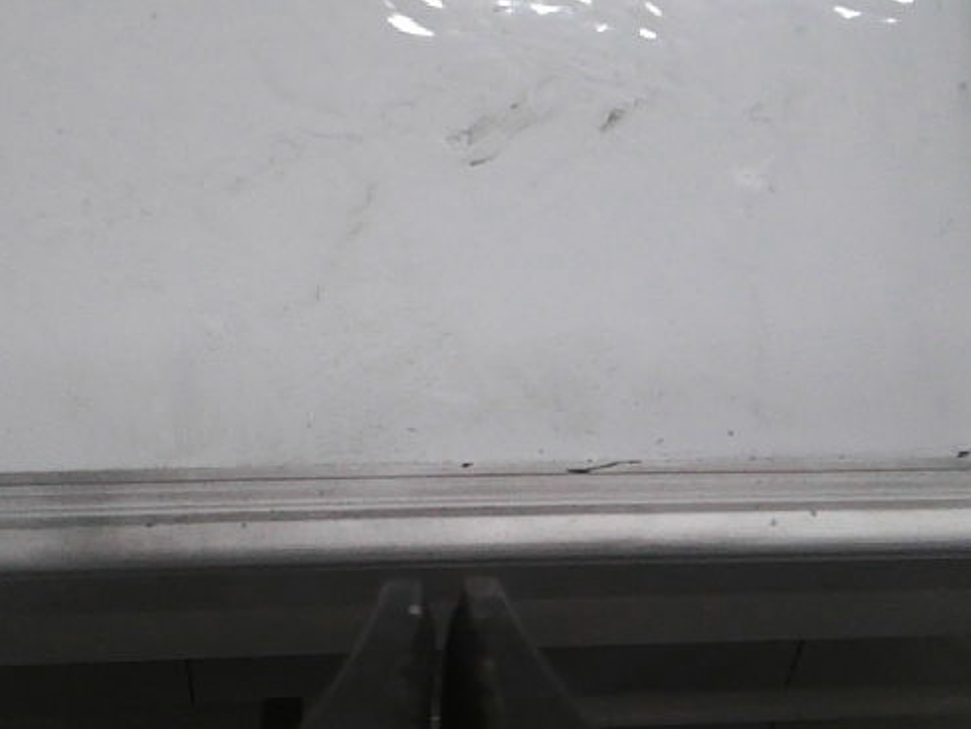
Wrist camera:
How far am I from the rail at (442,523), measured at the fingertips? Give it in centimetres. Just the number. 7.1
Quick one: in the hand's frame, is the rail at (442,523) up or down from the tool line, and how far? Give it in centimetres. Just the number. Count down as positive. 2.1
